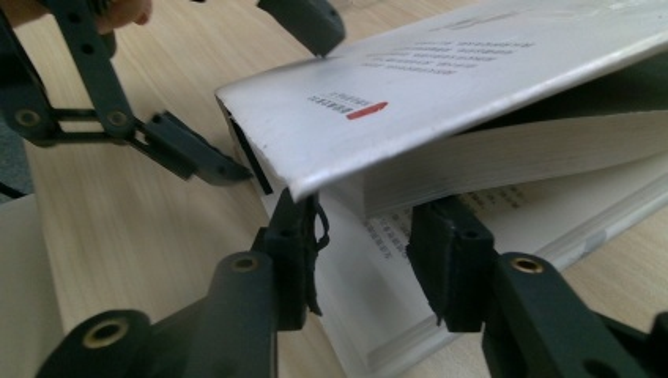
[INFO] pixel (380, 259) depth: 14.6 cm
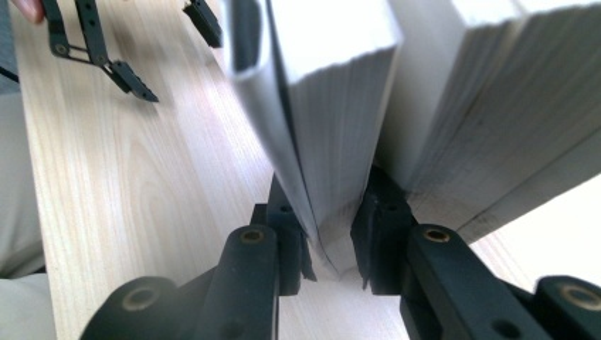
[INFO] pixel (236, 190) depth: 23.9 cm
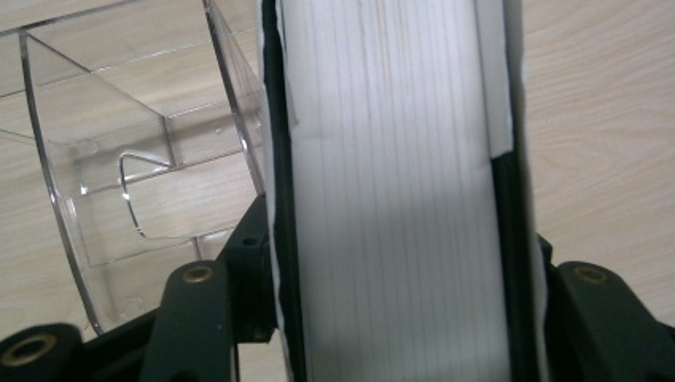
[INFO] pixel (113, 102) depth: 26.5 cm
